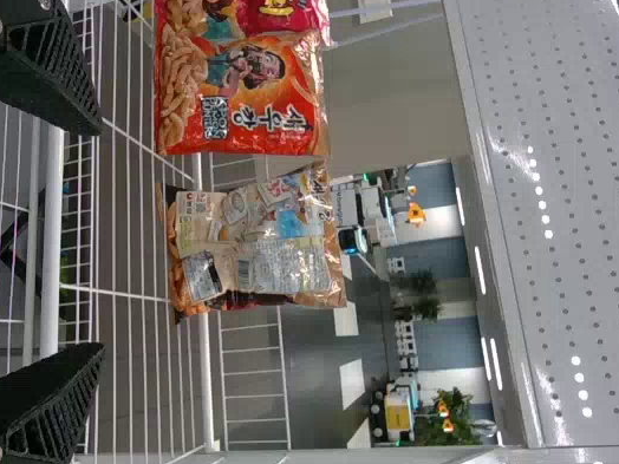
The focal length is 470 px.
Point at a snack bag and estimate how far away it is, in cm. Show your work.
Position in the image: (243, 97)
Edge pixels: (157, 89), (321, 91)
Size in the image = sqrt((321 - 157)^2 + (91 - 89)^2) = 164 px
Physical size ≈ 19.7 cm
Distance = focal length * physical size / size in the image = 470 * 19.7 / 164 = 56.5 cm
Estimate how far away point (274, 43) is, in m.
0.572
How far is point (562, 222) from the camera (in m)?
0.482
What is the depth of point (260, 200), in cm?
52.4
